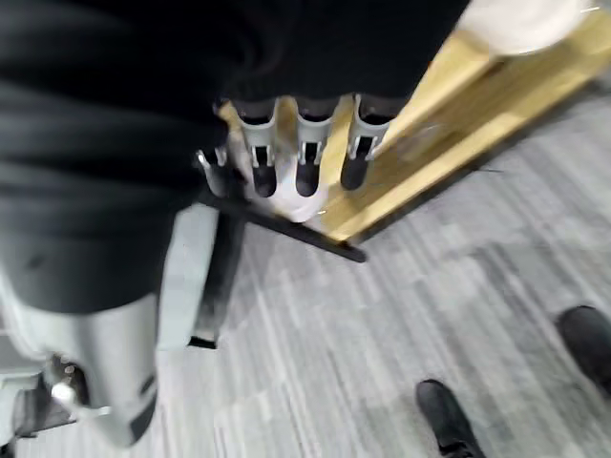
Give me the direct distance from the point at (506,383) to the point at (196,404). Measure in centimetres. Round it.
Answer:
around 81 cm
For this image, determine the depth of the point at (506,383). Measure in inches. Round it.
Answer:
around 20 in
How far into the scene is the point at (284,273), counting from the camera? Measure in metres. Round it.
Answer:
around 0.83 m
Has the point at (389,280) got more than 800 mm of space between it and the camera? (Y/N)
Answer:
N
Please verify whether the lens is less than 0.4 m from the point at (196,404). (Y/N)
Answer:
N
